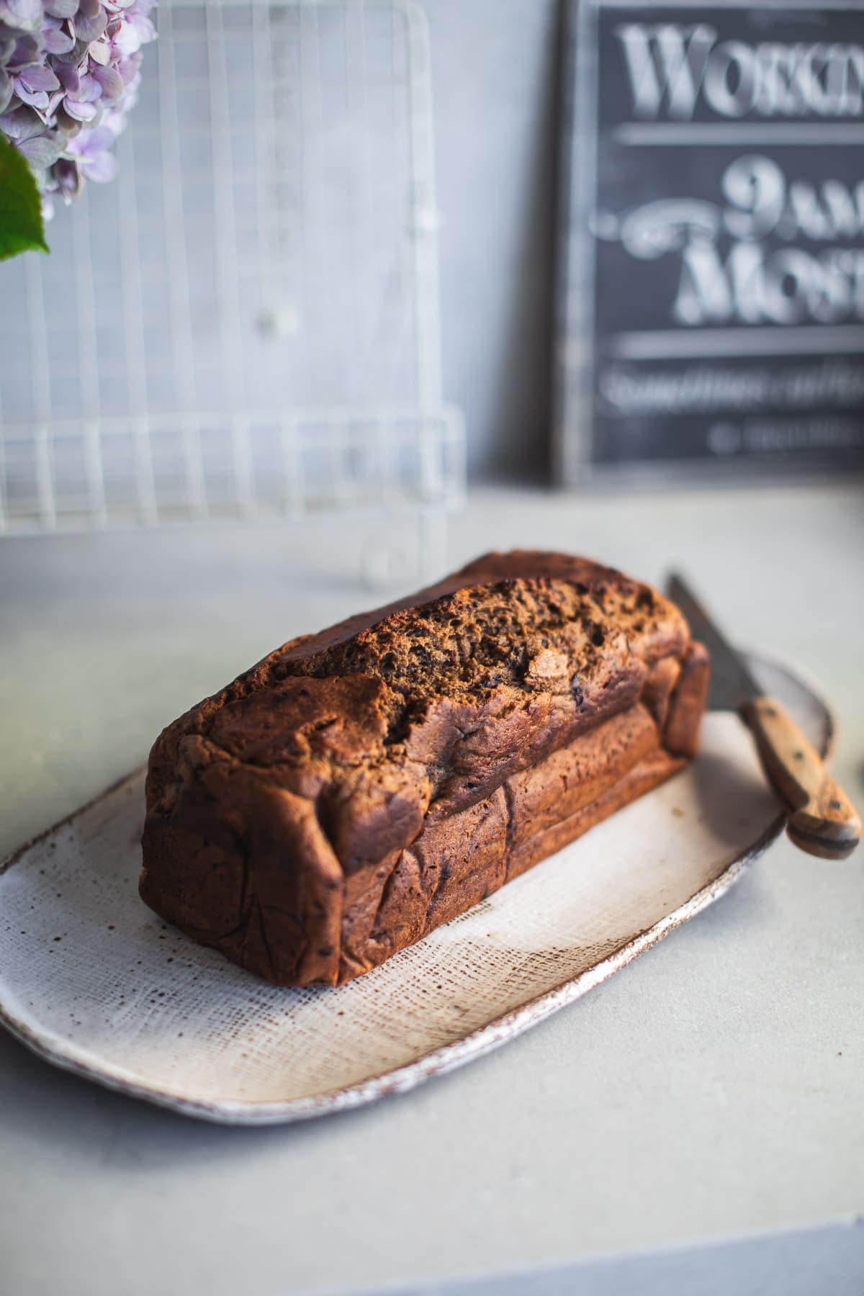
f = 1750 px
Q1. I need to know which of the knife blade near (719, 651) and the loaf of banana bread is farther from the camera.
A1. The knife blade

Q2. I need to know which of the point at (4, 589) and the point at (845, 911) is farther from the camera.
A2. The point at (4, 589)

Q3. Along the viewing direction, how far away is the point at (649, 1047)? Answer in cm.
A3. 52.6 centimetres

